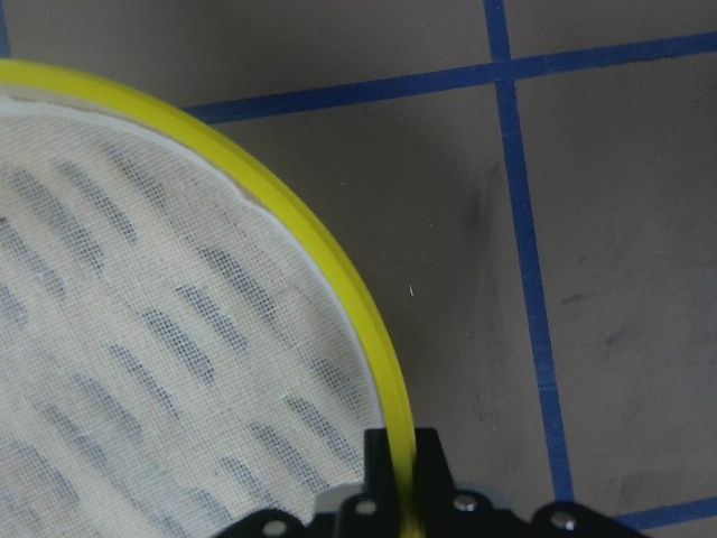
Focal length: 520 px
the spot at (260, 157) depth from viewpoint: 10 inches
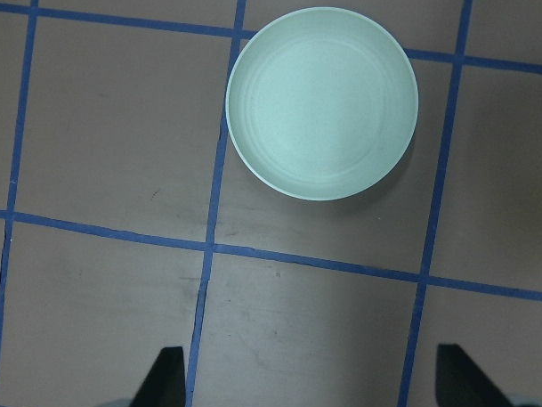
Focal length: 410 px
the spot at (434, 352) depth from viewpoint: 18 inches
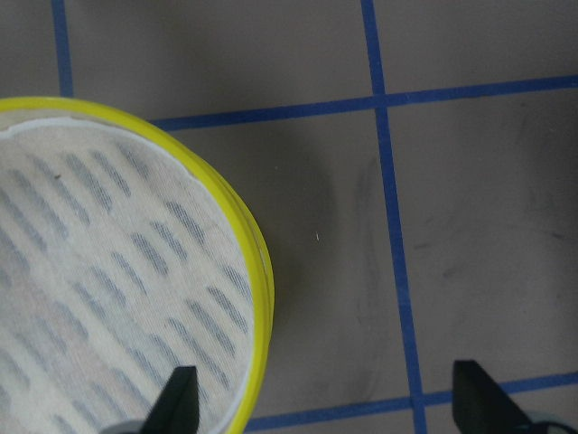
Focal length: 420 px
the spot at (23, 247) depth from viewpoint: 9 inches
